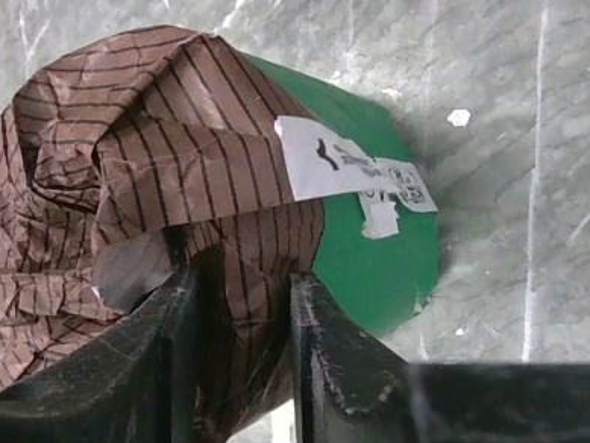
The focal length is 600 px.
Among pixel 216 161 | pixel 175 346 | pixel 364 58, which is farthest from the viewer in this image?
pixel 364 58

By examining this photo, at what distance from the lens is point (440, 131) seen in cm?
22.5

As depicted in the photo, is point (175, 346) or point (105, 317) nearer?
point (175, 346)

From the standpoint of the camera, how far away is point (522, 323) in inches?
8.38

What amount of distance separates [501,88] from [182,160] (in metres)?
0.134

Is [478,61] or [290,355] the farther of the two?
[478,61]

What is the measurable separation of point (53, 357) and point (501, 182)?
15.7 cm

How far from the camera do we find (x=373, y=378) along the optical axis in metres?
0.082

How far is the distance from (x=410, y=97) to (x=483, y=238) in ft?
0.197

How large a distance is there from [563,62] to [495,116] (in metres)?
0.028

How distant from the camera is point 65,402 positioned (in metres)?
0.066

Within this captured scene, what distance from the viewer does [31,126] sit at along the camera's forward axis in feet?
0.460

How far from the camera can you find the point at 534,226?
0.688ft

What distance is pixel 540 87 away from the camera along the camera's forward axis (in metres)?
0.207

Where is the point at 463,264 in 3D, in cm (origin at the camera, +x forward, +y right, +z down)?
(22.3, 6.2, 1.6)

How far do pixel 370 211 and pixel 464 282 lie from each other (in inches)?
2.83

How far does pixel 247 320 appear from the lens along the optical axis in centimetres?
13.6

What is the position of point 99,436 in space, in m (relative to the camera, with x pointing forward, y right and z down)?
(0.064, -0.021, 0.023)

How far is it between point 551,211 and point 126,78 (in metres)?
0.148

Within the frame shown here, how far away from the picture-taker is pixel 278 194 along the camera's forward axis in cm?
13.3

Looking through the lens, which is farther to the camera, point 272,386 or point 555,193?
point 555,193

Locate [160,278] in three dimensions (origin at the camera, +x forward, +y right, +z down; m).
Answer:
(0.136, -0.031, 0.013)

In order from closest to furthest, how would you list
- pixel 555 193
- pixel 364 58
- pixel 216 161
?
1. pixel 216 161
2. pixel 555 193
3. pixel 364 58
